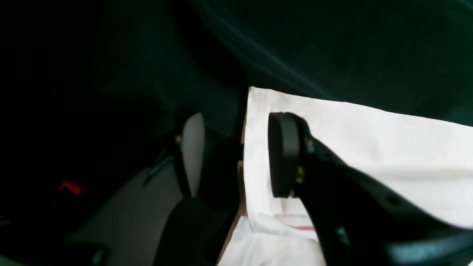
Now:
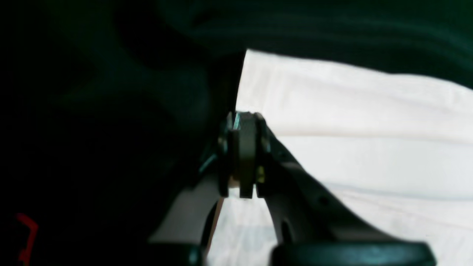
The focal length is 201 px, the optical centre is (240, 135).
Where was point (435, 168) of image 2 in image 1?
[423, 179]
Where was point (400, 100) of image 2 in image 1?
[398, 121]
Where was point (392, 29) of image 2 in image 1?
[397, 63]
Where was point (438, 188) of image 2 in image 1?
[423, 196]
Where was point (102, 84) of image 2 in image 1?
[156, 82]
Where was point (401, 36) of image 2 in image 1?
[404, 69]
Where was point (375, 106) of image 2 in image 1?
[377, 123]
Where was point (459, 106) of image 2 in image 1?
[446, 131]
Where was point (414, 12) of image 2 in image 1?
[416, 52]
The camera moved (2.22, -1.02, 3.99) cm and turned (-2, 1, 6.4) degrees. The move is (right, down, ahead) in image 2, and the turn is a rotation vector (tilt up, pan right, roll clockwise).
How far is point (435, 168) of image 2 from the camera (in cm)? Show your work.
Match in image 1: (423, 179)
Lens distortion: small
With the camera's turn undone = (423, 179) rotated by (2, -1, -6.4) degrees = (419, 151)
Shift in y = 151 − 168 = -17 px
Pixels from centre = 151 − 135 = 16 px
Depth = (focal length × move down − pixels from centre × move ahead) / shift = (201 × (-1.02) − 16 × 3.99) / (-17) = (-205.02 − 63.84) / (-17) = -268.86 / (-17) = 15.8 cm
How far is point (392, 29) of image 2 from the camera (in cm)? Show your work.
Match in image 1: (397, 63)
Lens distortion: small
With the camera's turn undone = (397, 63) rotated by (2, -1, -6.4) degrees = (384, 39)
Shift in y = 39 − 29 = 10 px
Pixels from centre = 39 − 135 = -96 px
Depth = (focal length × move down − pixels from centre × move ahead) / shift = (201 × (-1.02) − (-96) × 3.99) / 10 = (-205.02 − (-383.04)) / 10 = 178.02 / 10 = 17.8 cm
